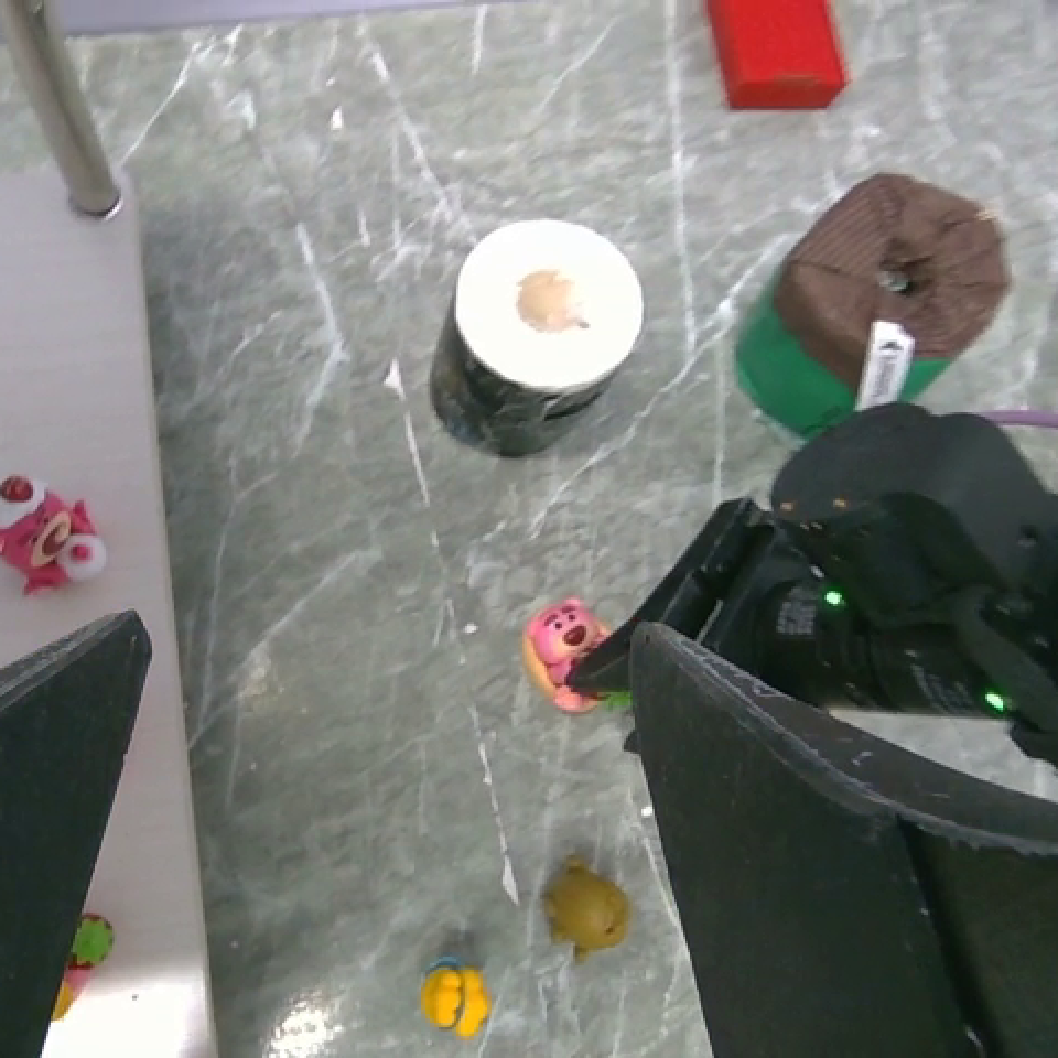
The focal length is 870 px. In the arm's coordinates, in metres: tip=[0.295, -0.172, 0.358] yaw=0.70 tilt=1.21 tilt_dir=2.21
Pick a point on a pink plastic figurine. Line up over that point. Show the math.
Pink plastic figurine: at (47, 538)
Spot straight below the gripper: (318, 762)
Gap right in the image ≈ -0.129 m
Gap up in the image ≈ 0.089 m
Image right, in the arm's axes = (cos(yaw), sin(yaw)) = (cos(0.70), sin(0.70)) = (0.765, 0.644)
Image up, in the arm's axes = (-sin(yaw), cos(yaw)) = (-0.644, 0.765)
Move = gap right · image right + gap up · image up = -0.129 · (0.765, 0.644) + 0.089 · (-0.644, 0.765) = (-0.156, -0.015) m
Goal = tip + move = (0.295, -0.172) + (-0.156, -0.015) = (0.139, -0.187) m
Length of the move = √((-0.156)² + (-0.015)²) = 0.157 m
Lined up before the move (within 0.02 m)? 0.157 ≥ 0.02, so no
